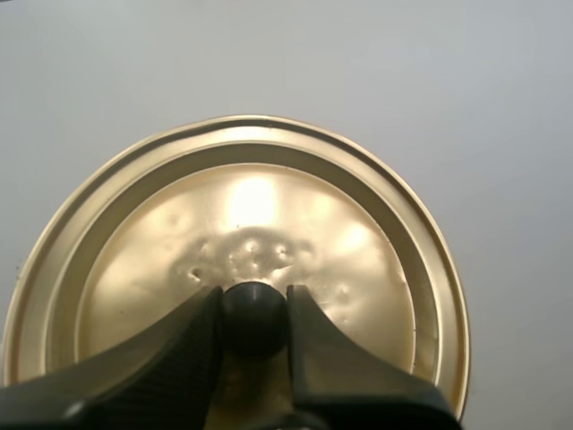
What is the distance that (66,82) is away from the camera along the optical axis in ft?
0.826

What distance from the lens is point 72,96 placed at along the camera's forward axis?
25.1 cm

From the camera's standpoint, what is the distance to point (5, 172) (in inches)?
9.47

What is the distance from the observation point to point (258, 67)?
0.885ft

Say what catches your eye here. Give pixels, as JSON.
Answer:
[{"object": "lid", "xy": [269, 206]}]

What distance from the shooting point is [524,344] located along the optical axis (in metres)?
0.287

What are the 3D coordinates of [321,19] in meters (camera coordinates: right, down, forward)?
(0.024, -0.158, 0.281)

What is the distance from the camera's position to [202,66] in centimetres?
26.6

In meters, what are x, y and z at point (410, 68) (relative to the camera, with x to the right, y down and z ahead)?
(0.097, -0.120, 0.285)

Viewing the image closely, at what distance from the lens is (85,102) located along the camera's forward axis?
25.1 centimetres

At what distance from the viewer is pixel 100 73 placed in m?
0.255
